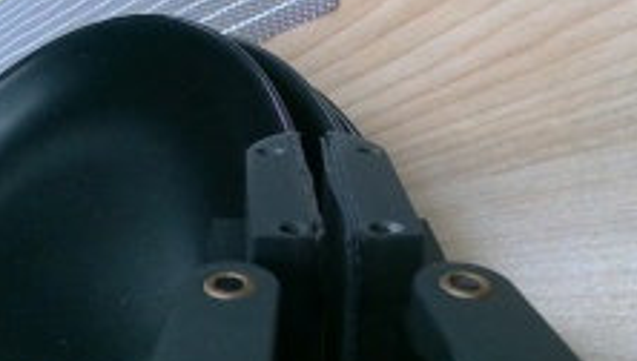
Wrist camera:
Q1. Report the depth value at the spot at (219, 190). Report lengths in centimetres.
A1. 15.8 cm

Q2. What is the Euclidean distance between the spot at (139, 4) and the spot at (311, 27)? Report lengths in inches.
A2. 4.8 in

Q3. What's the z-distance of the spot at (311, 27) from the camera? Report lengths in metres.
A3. 0.211 m

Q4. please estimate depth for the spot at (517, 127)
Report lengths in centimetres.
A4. 15.2 cm

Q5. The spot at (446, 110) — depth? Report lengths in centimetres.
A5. 16.6 cm

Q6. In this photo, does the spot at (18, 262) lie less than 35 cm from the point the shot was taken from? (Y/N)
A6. Y

